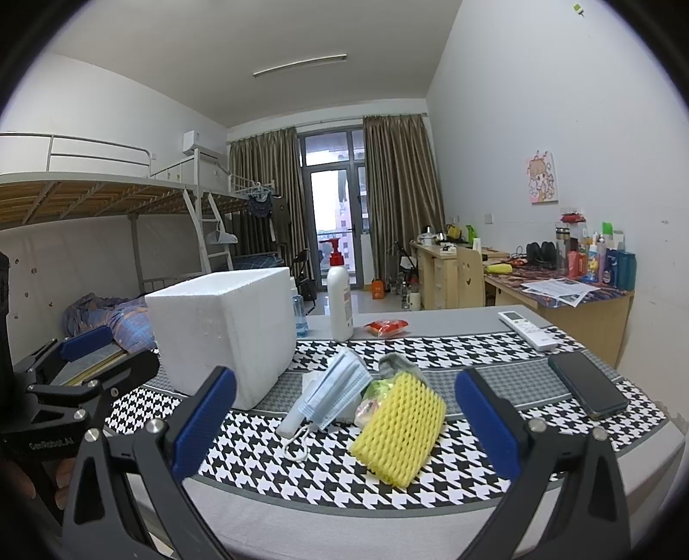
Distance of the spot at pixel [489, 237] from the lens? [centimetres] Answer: 205.8 cm.
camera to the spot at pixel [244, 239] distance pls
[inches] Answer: 155.6 in, roughly.
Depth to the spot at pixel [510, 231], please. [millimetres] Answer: Around 1655 mm.
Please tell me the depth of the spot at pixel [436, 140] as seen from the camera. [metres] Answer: I'd say 3.150 m.
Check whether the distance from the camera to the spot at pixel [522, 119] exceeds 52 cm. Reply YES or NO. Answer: YES
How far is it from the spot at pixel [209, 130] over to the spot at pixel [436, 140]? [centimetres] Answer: approx 341.6 cm
